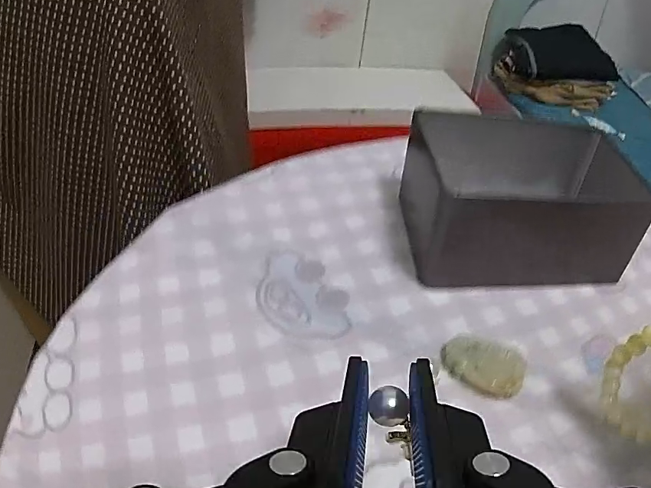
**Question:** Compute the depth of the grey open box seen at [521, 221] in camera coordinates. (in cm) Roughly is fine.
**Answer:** Close to 24 centimeters.

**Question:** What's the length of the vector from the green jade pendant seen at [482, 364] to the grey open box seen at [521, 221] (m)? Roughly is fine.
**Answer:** That's roughly 0.08 meters.

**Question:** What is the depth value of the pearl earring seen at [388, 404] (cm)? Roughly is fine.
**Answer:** I'd say 12 centimeters.

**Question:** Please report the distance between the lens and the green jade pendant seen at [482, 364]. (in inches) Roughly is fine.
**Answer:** I'd say 9 inches.

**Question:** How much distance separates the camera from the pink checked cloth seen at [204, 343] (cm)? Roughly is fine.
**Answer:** 22 centimeters or so.

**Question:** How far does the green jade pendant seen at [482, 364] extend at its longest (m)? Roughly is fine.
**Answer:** Somewhere around 0.05 meters.

